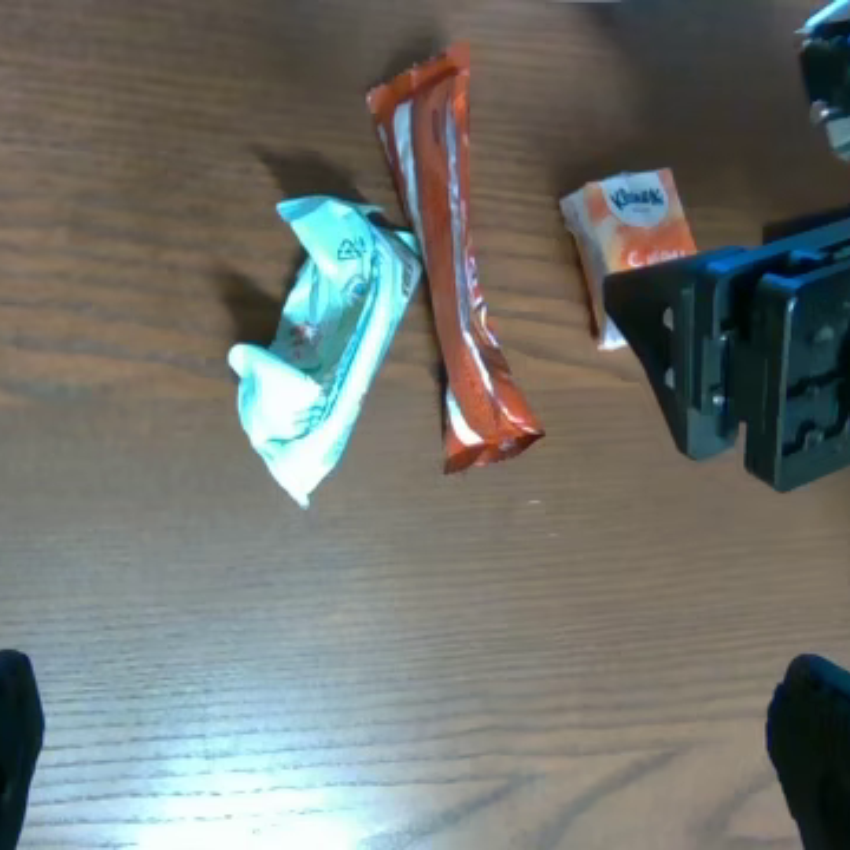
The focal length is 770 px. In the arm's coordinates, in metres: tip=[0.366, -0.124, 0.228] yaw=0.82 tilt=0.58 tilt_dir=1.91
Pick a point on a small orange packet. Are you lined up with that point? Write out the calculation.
Small orange packet: at (419, 105)
Spot straight below the gripper: (231, 533)
Error right in the image ≈ 0.069 m
Error up in the image ≈ 0.178 m
Image right, in the arm's axes = (cos(yaw), sin(yaw)) = (cos(0.82), sin(0.82)) = (0.682, 0.731)
Image up, in the arm's axes = (-sin(yaw), cos(yaw)) = (-0.731, 0.682)
Move = error right × image right + error up × image up = 0.069 × (0.682, 0.731) + 0.178 × (-0.731, 0.682) = (-0.083, 0.172) m
Target = tip + move = (0.366, -0.124) + (-0.083, 0.172) = (0.283, 0.048) m
Distance to move = √((-0.083)² + 0.172²) = 0.191 m
Lined up (within 0.02 m)? 0.191 ≥ 0.02, so no
